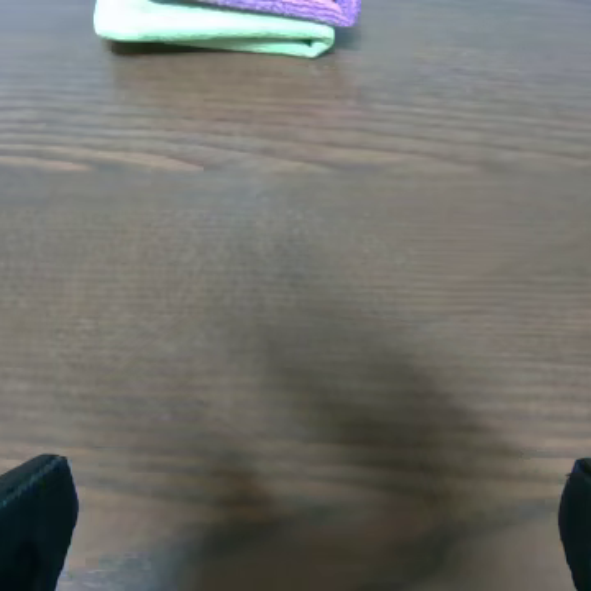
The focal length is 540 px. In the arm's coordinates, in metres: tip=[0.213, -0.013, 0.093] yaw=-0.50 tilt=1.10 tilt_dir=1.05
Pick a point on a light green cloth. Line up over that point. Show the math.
Light green cloth: at (138, 27)
Going straight down, the gripper lands at: (294, 581)
Offset right in the image ≈ -0.112 m
Offset up in the image ≈ 0.315 m
Image right, in the arm's axes = (cos(yaw), sin(yaw)) = (cos(-0.50), sin(-0.50)) = (0.878, -0.479)
Image up, in the arm's axes = (-sin(yaw), cos(yaw)) = (0.479, 0.878)
Move = offset right * image right + offset up * image up = -0.112 * (0.878, -0.479) + 0.315 * (0.479, 0.878) = (0.053, 0.330) m
Target = tip + move = (0.213, -0.013) + (0.053, 0.330) = (0.266, 0.317) m
Length of the move = sqrt(0.053^2 + 0.330^2) = 0.334 m
Lined up already (within 0.02 m)? 0.334 >= 0.02, so no
